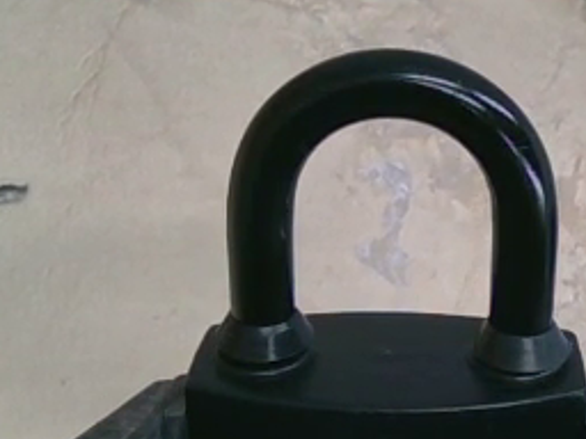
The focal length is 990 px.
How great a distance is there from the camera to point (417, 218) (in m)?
0.465

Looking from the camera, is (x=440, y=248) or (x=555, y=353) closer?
(x=555, y=353)

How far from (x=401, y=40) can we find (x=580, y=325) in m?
0.190

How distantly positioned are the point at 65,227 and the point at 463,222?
0.670 ft

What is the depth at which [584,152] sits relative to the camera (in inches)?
21.74

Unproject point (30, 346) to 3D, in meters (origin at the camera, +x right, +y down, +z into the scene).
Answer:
(-0.087, 0.043, 0.350)

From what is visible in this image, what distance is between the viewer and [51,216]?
1.181ft

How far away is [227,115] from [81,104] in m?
0.062

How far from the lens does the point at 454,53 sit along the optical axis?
19.43 inches

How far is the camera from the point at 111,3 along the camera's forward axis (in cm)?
38.3

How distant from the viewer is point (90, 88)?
375 millimetres

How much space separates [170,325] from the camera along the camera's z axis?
1.251 feet

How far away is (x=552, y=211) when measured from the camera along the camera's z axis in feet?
0.394

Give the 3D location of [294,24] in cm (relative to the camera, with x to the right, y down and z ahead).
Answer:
(0.2, -8.5, 43.4)

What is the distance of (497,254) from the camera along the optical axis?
12.2 cm

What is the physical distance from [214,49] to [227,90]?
1.7cm

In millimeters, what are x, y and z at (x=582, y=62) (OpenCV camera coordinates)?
(169, -92, 560)

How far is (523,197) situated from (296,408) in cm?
3.8

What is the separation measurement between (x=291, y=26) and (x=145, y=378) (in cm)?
16.4
